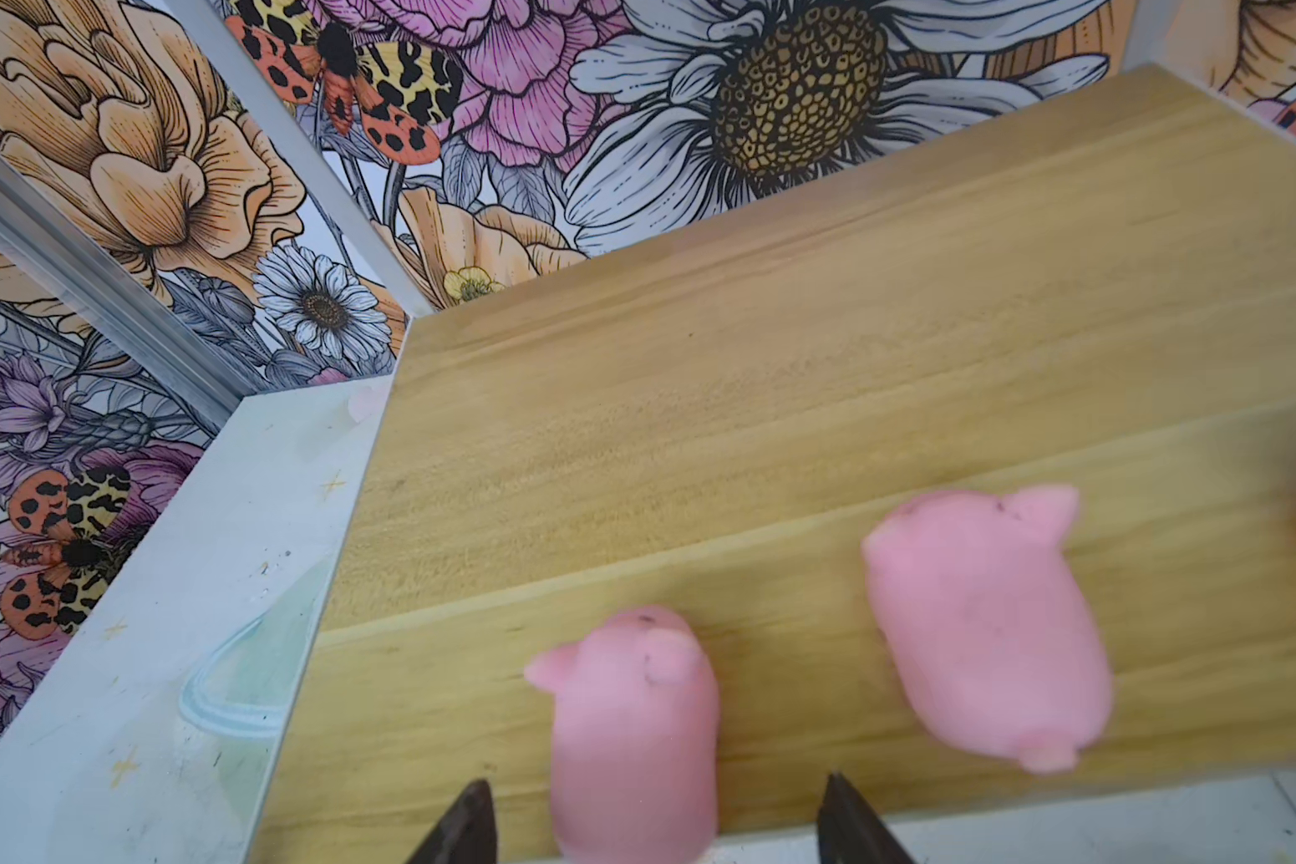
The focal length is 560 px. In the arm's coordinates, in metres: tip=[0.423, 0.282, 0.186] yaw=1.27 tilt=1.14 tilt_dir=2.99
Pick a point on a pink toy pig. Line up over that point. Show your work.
Pink toy pig: pixel (629, 681)
Where the gripper would land: (649, 810)
Offset right in the image: about 0.001 m
Offset up in the image: about 0.016 m
Image right, in the arm's axes = (cos(yaw), sin(yaw)) = (cos(1.27), sin(1.27)) = (0.296, 0.955)
Image up, in the arm's axes = (-sin(yaw), cos(yaw)) = (-0.955, 0.296)
Move = offset right * image right + offset up * image up = 0.001 * (0.296, 0.955) + 0.016 * (-0.955, 0.296) = (-0.015, 0.006) m
New position = tip + move = (0.423, 0.282) + (-0.015, 0.006) = (0.408, 0.288) m
Distance to move = sqrt((-0.015)^2 + 0.006^2) = 0.016 m
Lined up already (within 0.02 m)? 0.016 < 0.02, so yes
